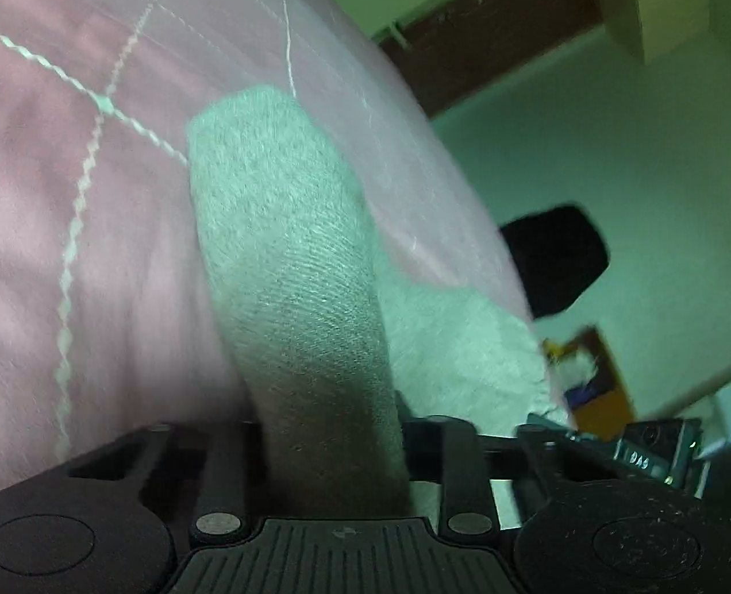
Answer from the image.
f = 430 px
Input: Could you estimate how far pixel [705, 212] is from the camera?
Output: About 1999 mm.
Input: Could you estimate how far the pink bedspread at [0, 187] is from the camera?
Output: About 88 mm.
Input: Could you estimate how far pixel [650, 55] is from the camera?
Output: About 2199 mm.
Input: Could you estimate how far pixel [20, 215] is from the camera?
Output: About 91 mm.
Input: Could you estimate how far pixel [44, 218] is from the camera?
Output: About 99 mm.
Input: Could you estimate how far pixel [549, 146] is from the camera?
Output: About 2611 mm.
